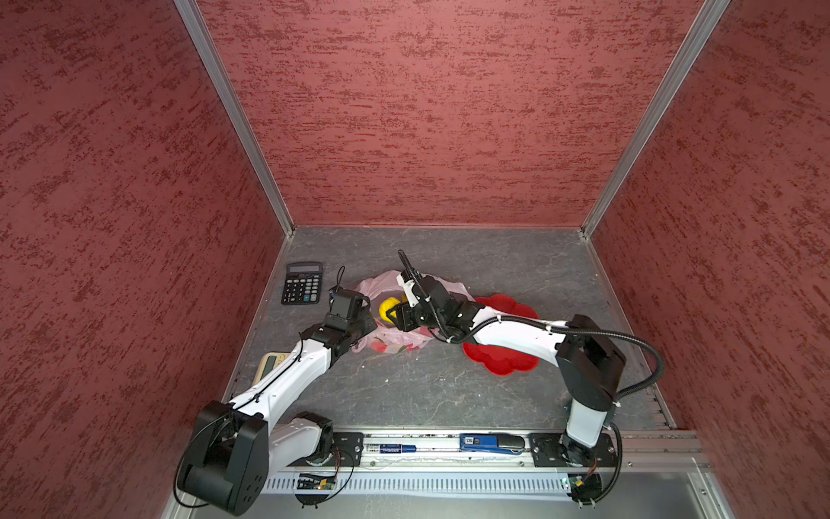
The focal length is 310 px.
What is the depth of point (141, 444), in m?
0.62
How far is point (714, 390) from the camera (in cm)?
73.5
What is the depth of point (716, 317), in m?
0.73
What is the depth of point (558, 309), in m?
1.02
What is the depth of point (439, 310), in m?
0.66
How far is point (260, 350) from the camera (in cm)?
91.6
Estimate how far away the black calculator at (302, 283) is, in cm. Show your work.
Edges: (283, 283), (321, 283)
Physical size ≈ 12.9 cm
Apparent size = 321 - 283 = 38 px
Distance from the camera = focal length · physical size / apparent size = 310 · 12.9 / 38 = 105.2 cm
